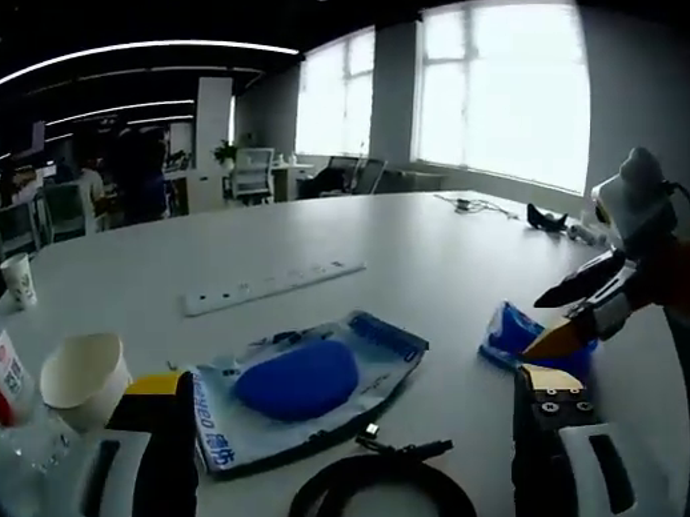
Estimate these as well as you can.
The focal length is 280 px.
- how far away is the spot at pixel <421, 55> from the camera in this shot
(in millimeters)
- approx. 2280mm
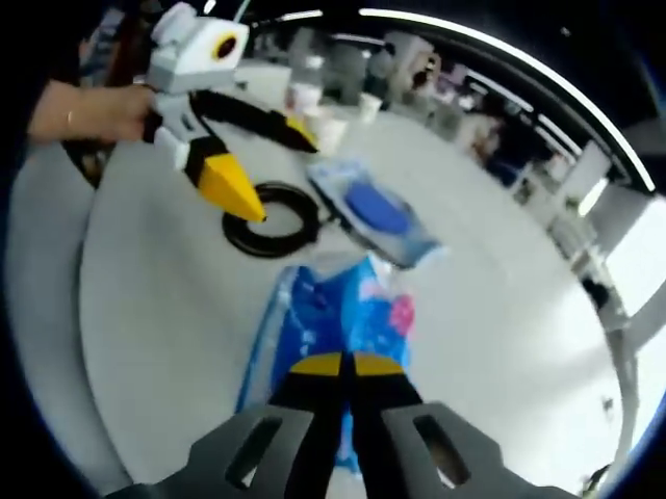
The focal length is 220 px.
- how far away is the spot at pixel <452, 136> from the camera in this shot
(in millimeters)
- approx. 2024mm
